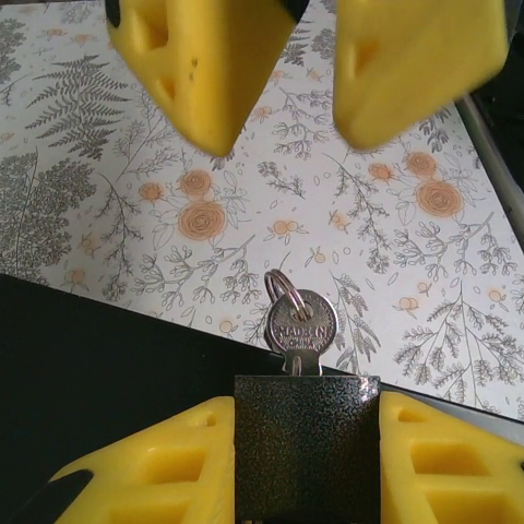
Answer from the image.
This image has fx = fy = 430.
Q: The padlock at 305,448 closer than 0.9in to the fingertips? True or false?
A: True
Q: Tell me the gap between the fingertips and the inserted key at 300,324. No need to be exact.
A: Roughly 0.02m
